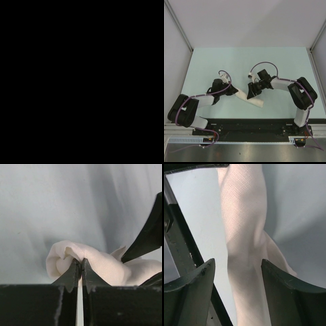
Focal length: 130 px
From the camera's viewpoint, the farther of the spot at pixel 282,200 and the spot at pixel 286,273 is the spot at pixel 282,200.
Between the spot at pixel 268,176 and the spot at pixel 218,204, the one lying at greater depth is the spot at pixel 218,204.
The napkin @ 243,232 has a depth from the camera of 5 inches.
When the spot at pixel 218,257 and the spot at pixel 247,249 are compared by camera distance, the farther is the spot at pixel 218,257.
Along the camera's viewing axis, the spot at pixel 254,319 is 6 inches out.
